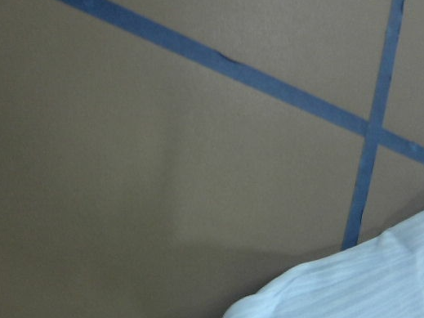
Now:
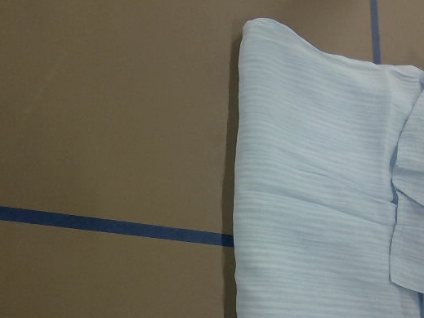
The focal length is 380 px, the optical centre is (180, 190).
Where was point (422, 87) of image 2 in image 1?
out of view
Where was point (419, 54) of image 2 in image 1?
out of view
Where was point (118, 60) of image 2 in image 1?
out of view
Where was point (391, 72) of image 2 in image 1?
out of view
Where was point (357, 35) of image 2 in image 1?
out of view
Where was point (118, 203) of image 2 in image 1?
out of view
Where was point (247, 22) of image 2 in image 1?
out of view
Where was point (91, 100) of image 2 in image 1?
out of view
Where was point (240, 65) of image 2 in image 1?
out of view
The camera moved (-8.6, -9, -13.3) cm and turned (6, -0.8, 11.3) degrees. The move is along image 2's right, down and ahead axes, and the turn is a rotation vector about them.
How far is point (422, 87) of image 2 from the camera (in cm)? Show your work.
Same point in image 1: out of view, so can't triangulate
Depth: about 40.9 cm
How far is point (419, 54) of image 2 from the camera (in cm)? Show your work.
Same point in image 1: out of view, so can't triangulate
Depth: about 42.1 cm
